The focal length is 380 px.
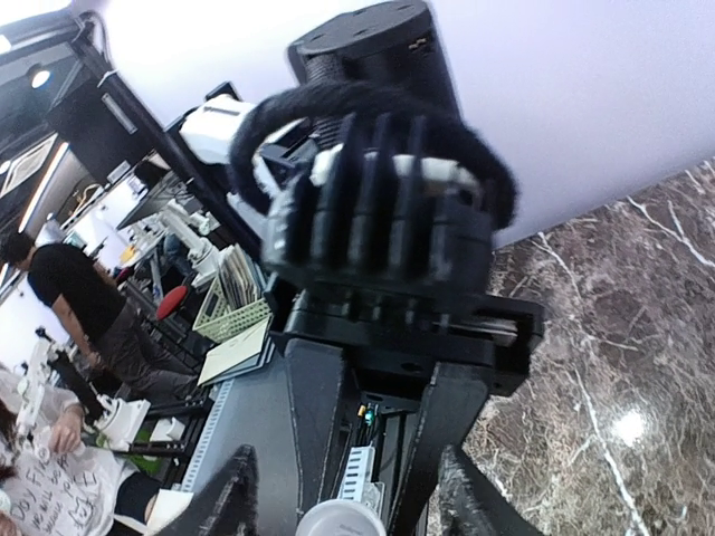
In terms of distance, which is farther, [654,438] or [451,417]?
[654,438]

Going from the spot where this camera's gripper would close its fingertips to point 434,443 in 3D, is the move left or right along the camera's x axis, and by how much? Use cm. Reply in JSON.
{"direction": "right", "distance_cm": 2.6}

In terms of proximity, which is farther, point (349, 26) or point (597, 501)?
point (597, 501)

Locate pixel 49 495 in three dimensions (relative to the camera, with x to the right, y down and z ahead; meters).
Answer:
(-0.688, 0.524, 0.590)

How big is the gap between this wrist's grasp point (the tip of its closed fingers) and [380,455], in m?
0.394

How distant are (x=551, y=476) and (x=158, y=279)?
3651 mm

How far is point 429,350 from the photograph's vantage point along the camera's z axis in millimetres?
117

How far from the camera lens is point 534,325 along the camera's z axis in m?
0.120

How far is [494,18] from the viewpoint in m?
0.410

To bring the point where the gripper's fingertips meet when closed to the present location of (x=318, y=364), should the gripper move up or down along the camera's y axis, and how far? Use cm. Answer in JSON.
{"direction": "up", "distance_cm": 2.1}

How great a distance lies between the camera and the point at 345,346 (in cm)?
12.3

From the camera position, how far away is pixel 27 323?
223.9 centimetres

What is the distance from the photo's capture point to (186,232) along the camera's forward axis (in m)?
1.228

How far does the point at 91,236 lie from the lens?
2.968 metres

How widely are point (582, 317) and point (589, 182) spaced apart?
244 mm

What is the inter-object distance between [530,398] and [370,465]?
0.690 ft

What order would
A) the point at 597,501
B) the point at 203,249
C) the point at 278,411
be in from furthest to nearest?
the point at 203,249, the point at 278,411, the point at 597,501

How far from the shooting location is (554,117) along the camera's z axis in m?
0.472

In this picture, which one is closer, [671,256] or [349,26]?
[349,26]

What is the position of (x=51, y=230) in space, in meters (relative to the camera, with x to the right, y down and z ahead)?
(-2.633, -0.342, 2.707)

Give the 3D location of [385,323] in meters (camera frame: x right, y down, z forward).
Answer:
(0.013, 0.018, 0.124)

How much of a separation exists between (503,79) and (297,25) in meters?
0.297

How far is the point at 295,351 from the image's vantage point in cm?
12.2

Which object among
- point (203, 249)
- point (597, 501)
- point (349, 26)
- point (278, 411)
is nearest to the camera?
point (349, 26)

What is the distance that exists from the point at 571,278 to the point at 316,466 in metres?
0.471

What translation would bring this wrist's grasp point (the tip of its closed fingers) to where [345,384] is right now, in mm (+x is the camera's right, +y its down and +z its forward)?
(-1, -13, 30)

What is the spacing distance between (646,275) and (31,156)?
19.031ft
